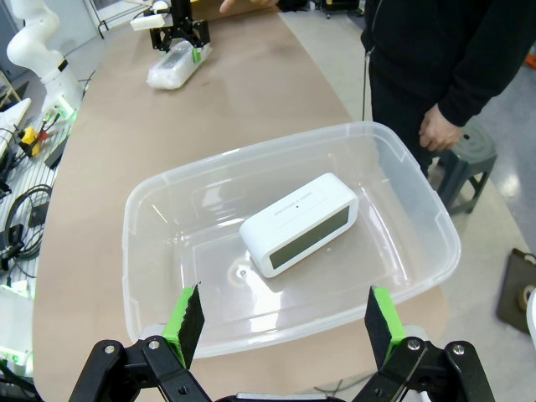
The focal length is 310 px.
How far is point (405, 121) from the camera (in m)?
0.637
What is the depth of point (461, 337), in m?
1.013
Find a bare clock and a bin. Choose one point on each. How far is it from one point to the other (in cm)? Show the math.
Bare clock: at (300, 222), depth ≈ 32.0 cm
Bin: at (193, 276), depth ≈ 37.7 cm
Difference across the image ≈ 14.8 cm
Depth difference = 37.7 − 32.0 = 5.7 cm
Total distance = √(difference across the image² + depth difference²) = √(14.8² + 5.7²) = 15.9 cm
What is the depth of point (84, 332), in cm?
34.9
